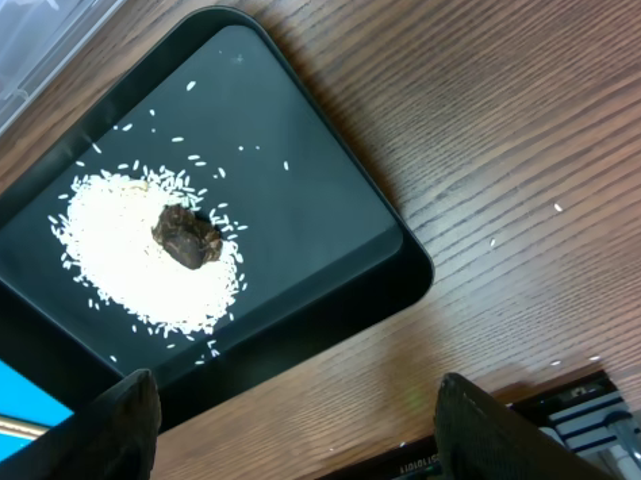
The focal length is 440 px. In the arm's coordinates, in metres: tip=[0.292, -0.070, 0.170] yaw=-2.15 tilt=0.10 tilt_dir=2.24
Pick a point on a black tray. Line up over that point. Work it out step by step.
Black tray: pixel (313, 154)
Going straight down, the gripper lands at: (307, 140)
Offset right in the image ≈ 0.003 m
Offset up in the image ≈ -0.009 m
Image right, in the arm's axes = (cos(yaw), sin(yaw)) = (cos(-2.15), sin(-2.15)) = (-0.547, -0.837)
Image up, in the arm's axes = (-sin(yaw), cos(yaw)) = (0.837, -0.547)
Move = offset right · image right + offset up · image up = 0.003 · (-0.547, -0.837) + (-0.009) · (0.837, -0.547) = (-0.009, 0.002) m
New position = tip + move = (0.292, -0.070) + (-0.009, 0.002) = (0.283, -0.068) m
Length of the move = √((-0.009)² + 0.002²) = 0.009 m
Lined up already (within 0.02 m)? 0.009 < 0.02, so yes
